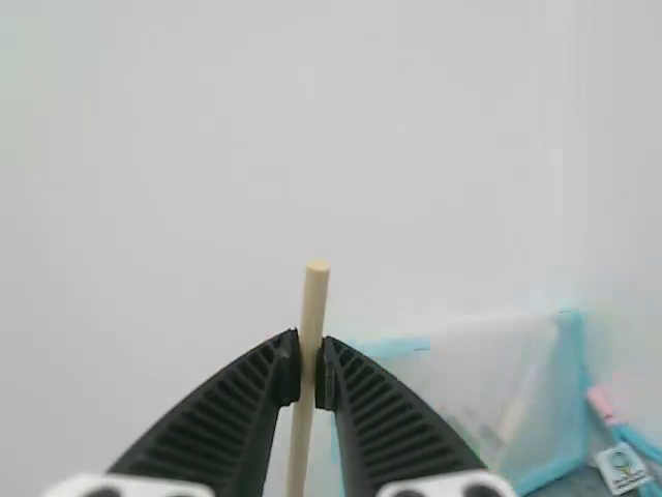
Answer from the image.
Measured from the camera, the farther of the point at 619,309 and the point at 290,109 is the point at 619,309.
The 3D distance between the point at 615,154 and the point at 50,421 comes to 41.6 centimeters.
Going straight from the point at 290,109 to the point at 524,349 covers 24.8 centimeters.
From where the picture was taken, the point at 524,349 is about 36.0 centimeters away.
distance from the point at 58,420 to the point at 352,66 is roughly 27.6 centimeters
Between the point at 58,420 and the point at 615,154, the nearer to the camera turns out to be the point at 58,420.
